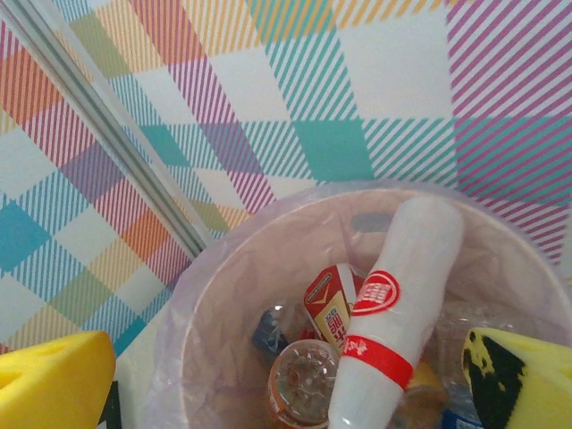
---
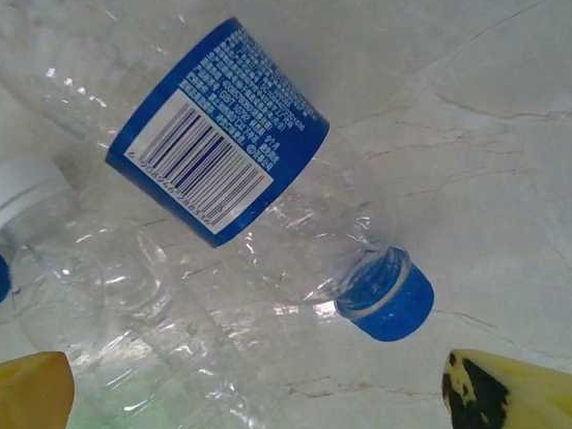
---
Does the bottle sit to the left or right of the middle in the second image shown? left
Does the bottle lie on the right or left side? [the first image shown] right
